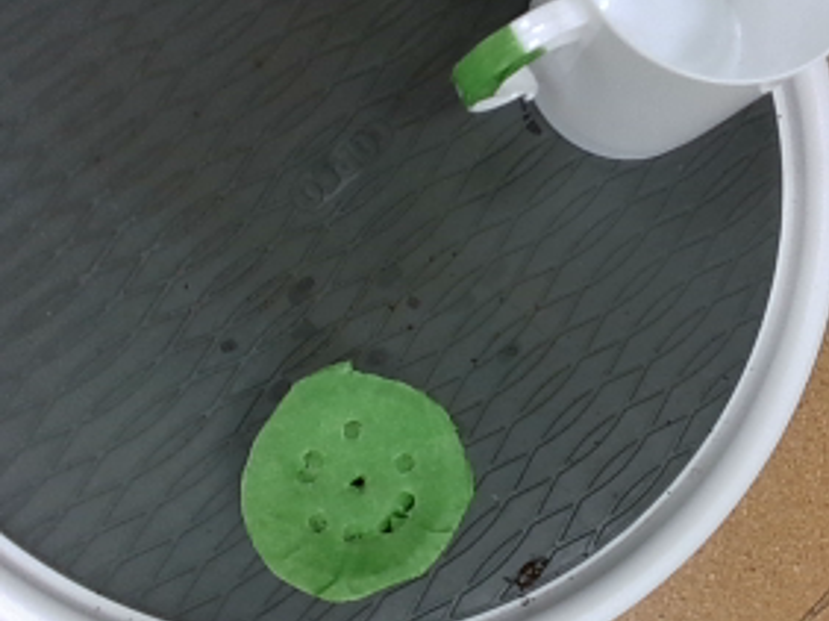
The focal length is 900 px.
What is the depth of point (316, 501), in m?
0.214
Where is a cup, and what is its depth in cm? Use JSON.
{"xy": [636, 63], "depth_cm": 19.9}
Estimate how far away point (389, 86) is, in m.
0.267
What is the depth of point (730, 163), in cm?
28.1
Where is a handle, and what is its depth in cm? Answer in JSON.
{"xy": [492, 77], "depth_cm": 20.2}
